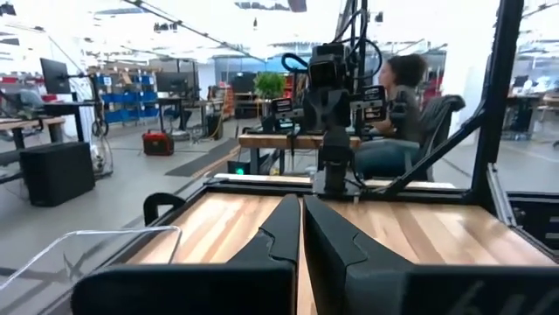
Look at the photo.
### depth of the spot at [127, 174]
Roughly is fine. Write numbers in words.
three hundred seventy-one centimetres

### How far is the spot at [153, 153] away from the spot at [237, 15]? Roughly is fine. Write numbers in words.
two hundred eighty-nine centimetres

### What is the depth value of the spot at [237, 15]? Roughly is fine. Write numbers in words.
five hundred fourteen centimetres

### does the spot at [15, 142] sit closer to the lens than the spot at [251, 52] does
yes

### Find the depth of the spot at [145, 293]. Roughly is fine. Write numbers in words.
four centimetres

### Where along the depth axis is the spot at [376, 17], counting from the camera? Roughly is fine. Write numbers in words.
four hundred seventy-six centimetres

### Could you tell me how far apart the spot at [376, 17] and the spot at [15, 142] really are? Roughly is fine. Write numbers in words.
five hundred thirty-eight centimetres

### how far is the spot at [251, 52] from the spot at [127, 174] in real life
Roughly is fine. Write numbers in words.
three hundred eleven centimetres

